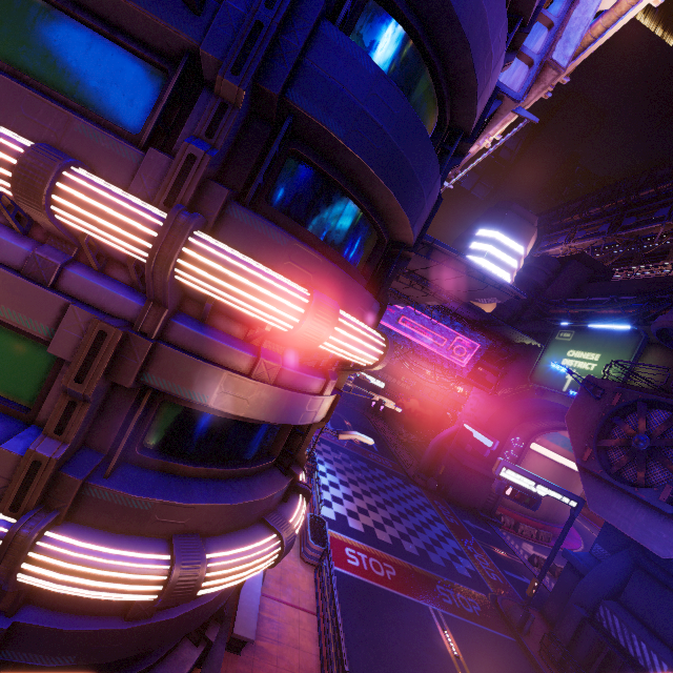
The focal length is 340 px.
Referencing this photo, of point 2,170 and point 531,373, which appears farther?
point 531,373

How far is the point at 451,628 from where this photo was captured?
48.5 feet

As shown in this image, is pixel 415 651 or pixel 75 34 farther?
pixel 415 651

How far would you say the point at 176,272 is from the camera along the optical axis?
456 centimetres

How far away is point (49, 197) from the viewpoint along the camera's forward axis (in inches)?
165

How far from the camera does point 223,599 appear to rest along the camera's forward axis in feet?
24.6

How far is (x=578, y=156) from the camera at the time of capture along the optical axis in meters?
77.6

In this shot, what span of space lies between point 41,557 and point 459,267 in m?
11.2

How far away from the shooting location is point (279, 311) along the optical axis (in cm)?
488

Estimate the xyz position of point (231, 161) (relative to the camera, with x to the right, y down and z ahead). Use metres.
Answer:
(-1.65, -2.76, 5.31)

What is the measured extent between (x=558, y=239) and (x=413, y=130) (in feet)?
219

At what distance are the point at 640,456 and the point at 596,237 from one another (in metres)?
51.4

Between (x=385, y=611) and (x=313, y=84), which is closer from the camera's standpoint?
(x=313, y=84)

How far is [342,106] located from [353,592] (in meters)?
16.6

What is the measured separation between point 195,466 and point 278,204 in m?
4.92

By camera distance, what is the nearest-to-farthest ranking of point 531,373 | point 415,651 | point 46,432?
point 46,432
point 415,651
point 531,373

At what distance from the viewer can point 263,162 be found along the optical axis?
5.42 metres

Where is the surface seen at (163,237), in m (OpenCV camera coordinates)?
(-2.21, -1.27, 4.31)

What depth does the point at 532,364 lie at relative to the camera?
30188 millimetres

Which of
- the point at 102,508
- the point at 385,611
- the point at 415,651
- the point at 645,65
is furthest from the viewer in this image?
the point at 645,65

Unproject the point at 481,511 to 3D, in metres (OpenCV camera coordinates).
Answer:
(14.02, 16.98, 32.62)

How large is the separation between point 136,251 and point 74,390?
6.87ft

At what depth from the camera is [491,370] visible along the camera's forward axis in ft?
108
